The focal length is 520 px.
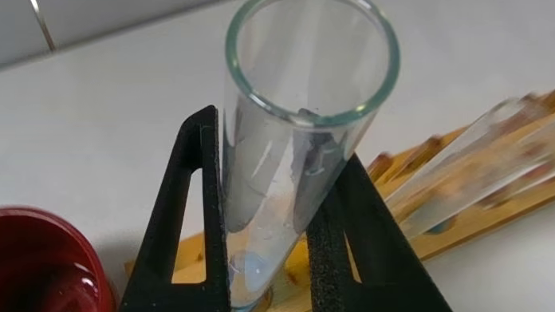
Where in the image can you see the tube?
[303, 98]

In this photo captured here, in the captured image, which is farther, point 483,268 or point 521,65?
point 521,65

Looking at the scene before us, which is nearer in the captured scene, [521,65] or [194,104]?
[194,104]

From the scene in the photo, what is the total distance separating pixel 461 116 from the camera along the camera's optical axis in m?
0.358

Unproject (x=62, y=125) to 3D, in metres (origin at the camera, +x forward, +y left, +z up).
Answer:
(0.316, 0.138, 0.019)

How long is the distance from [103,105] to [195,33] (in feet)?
0.273

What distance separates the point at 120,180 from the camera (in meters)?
0.308

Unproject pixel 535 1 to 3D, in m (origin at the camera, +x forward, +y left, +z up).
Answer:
(0.408, -0.192, 0.117)

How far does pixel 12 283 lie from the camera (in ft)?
0.831

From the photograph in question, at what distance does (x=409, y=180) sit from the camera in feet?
0.794

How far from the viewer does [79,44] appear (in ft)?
1.120

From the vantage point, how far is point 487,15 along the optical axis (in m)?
0.396

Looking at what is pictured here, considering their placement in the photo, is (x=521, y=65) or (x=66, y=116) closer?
(x=66, y=116)

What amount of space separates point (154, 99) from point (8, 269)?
0.140 meters

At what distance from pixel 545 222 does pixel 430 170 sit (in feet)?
0.454

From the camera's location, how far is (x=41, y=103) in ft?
1.049

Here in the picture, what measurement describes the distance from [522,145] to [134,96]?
224mm

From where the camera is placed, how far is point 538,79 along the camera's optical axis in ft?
1.244
